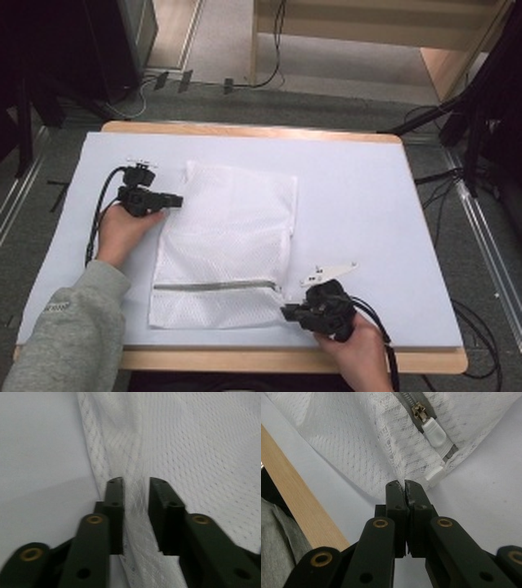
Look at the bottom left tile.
i need the depth for point [4, 469]
Use millimeters.
97 mm
Point [220, 545] — depth in millimeters?
59 mm
Is point [201, 500] farther from the camera than point [58, 446], or is it the other way around?
Point [201, 500]
I want to know how far point [54, 421] is from the camera. Use millimeters.
122 mm
